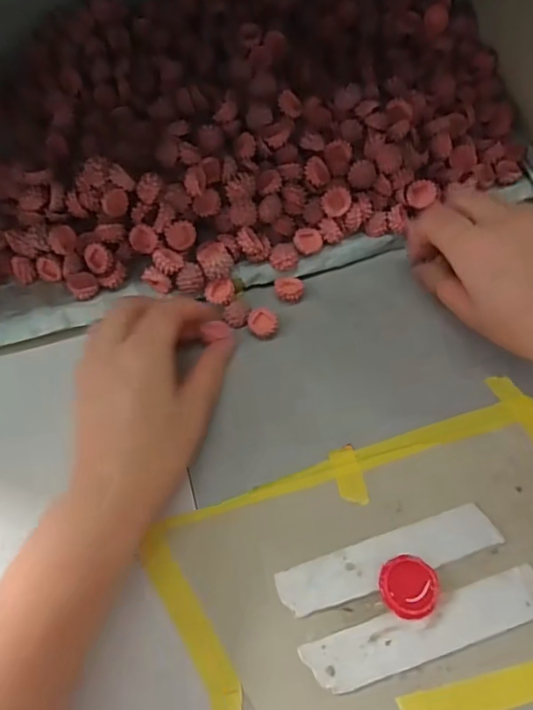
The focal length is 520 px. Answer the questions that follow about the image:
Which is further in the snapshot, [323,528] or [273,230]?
[273,230]

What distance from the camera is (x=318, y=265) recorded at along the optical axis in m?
0.372

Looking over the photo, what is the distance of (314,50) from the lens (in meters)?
0.452

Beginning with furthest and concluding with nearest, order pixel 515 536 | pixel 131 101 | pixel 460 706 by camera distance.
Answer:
pixel 131 101 → pixel 515 536 → pixel 460 706

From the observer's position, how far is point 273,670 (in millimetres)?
248

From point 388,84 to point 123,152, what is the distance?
0.671 ft

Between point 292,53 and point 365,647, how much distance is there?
0.433m

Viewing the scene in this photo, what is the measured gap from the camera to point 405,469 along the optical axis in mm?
295

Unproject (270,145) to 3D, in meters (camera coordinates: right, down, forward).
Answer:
(0.003, -0.149, 0.373)

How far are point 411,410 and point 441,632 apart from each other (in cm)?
12.6

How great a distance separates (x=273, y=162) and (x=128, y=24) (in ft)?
0.692

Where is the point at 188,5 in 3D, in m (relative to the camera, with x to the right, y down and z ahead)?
(-0.067, -0.303, 0.453)

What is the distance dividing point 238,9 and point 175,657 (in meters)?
0.476

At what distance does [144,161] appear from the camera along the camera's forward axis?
370mm

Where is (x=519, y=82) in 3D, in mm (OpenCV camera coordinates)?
(194, -209, 401)

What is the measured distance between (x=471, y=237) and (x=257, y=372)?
15.2cm

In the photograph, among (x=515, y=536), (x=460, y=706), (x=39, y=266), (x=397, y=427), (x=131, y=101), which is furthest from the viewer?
(x=131, y=101)

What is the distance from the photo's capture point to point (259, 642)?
9.97 inches

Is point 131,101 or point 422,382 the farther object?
point 131,101

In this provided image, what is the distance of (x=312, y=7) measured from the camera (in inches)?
17.71

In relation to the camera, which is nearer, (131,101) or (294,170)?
(294,170)

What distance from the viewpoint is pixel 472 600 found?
0.258 meters

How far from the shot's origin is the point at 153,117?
0.405 meters
